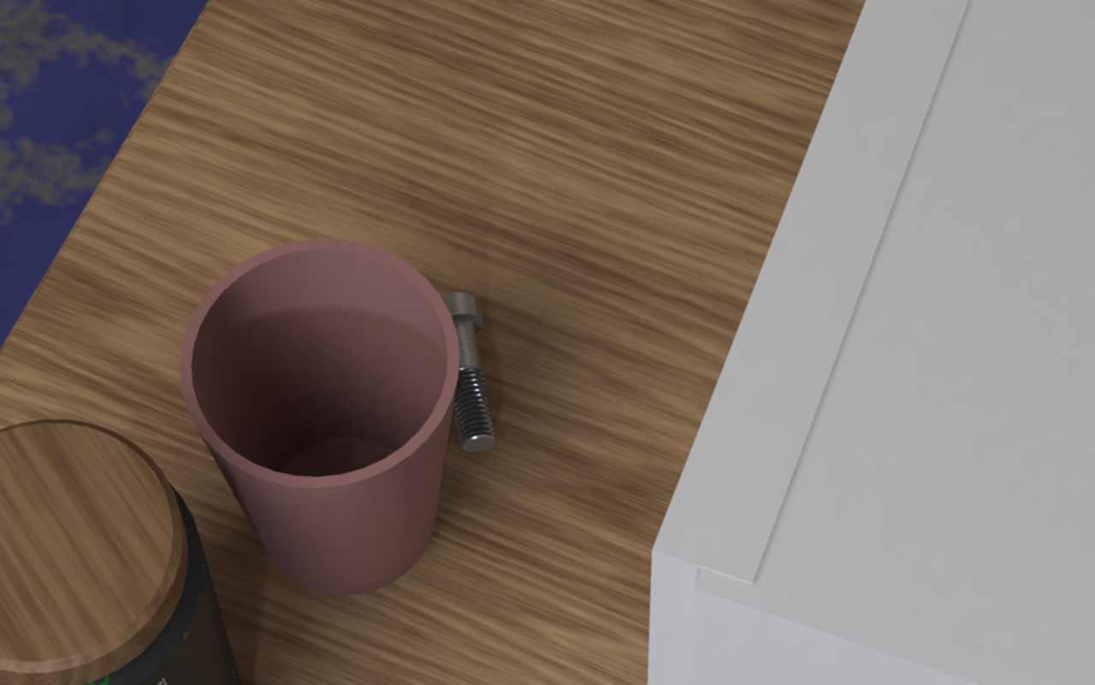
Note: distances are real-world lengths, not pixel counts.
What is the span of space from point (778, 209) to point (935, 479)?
44.6 cm

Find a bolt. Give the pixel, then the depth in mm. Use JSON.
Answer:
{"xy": [470, 374], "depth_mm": 862}

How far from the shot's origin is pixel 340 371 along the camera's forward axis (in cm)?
83.6

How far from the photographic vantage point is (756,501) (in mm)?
456

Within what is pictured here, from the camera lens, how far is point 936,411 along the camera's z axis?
1.517 feet

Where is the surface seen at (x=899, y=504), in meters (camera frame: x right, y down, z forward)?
(0.052, 0.024, 0.455)

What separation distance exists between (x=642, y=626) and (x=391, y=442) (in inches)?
3.41

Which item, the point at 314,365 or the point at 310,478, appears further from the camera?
the point at 314,365

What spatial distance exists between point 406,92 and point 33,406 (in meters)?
0.146

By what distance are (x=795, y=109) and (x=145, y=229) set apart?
0.635 feet

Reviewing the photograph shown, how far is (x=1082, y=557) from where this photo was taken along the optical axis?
17.76 inches

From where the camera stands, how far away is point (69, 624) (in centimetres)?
70.8

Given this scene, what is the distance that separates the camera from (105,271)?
0.893 metres

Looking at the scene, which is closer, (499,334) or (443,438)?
(443,438)

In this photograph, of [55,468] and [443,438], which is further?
[443,438]

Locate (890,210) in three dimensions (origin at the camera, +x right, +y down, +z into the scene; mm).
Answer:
(53, -20, 478)

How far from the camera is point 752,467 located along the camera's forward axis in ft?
1.503

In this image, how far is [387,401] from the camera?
84.1 centimetres
